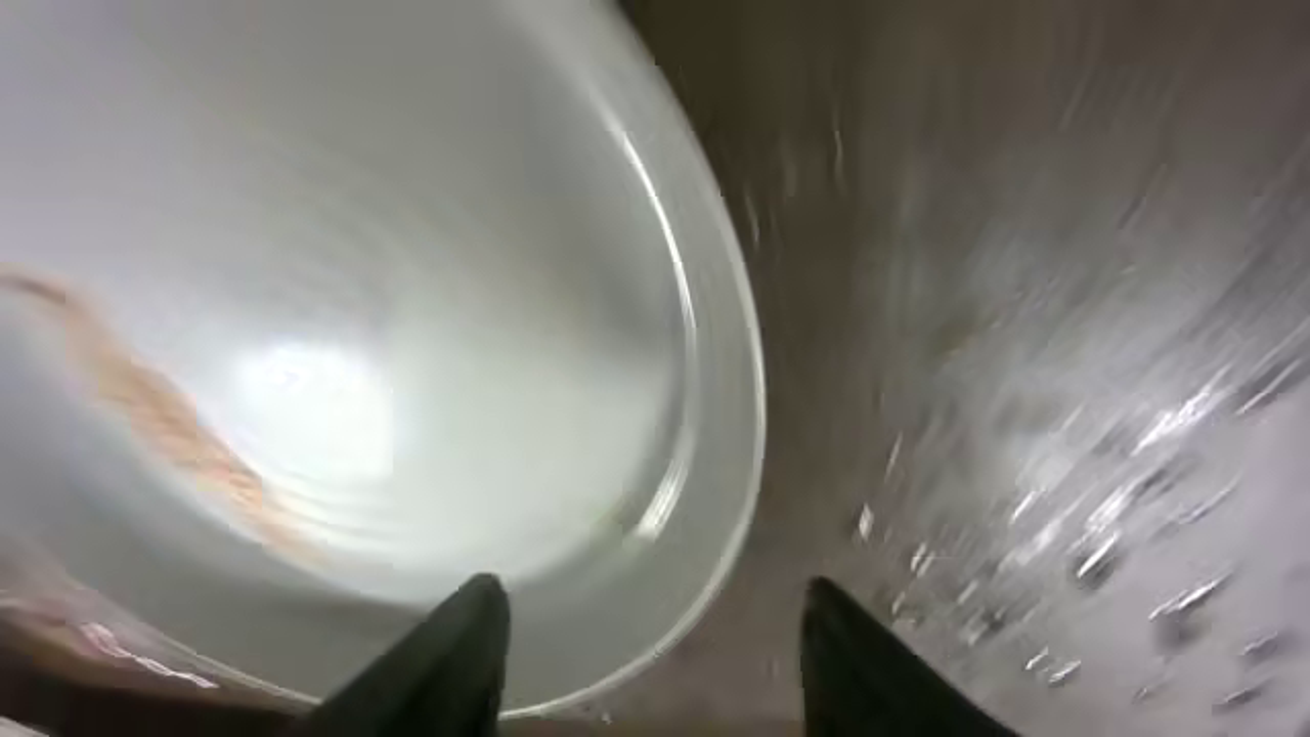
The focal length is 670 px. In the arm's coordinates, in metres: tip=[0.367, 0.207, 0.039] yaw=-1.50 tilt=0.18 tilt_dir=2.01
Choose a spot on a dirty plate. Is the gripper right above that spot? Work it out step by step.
Dirty plate: at (351, 308)
Where the gripper would land: (685, 445)
Offset right in the picture ≈ -0.067 m
Offset up in the picture ≈ 0.024 m
Picture right, in the arm's axes = (cos(yaw), sin(yaw)) = (cos(-1.50), sin(-1.50)) = (0.071, -0.997)
Picture up, in the arm's axes = (-sin(yaw), cos(yaw)) = (0.997, 0.071)
Move = offset right * picture right + offset up * picture up = -0.067 * (0.071, -0.997) + 0.024 * (0.997, 0.071) = (0.019, 0.069) m
Target = tip + move = (0.367, 0.207) + (0.019, 0.069) = (0.386, 0.276) m
Distance to move = sqrt(0.019^2 + 0.069^2) = 0.072 m
Lined up (within 0.02 m)? 0.072 >= 0.02, so no
